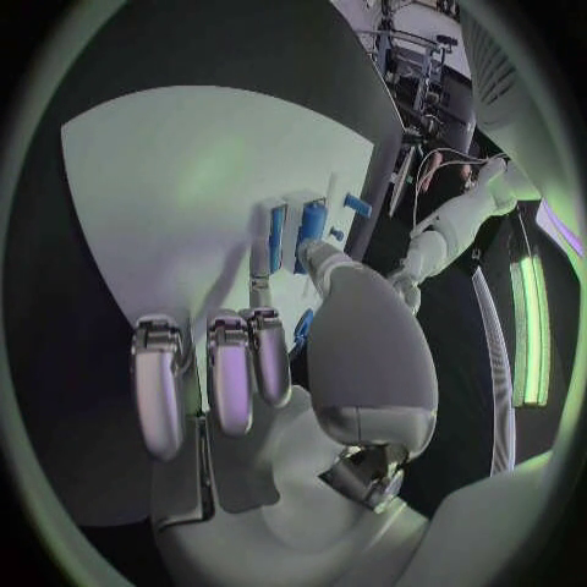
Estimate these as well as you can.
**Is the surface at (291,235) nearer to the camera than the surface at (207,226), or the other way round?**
The surface at (207,226).

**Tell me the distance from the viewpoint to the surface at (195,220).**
8.8 centimeters.

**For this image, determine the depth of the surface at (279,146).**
10.9 centimeters.

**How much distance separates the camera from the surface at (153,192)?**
6.1 centimeters.

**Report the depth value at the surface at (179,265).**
9.2 centimeters.

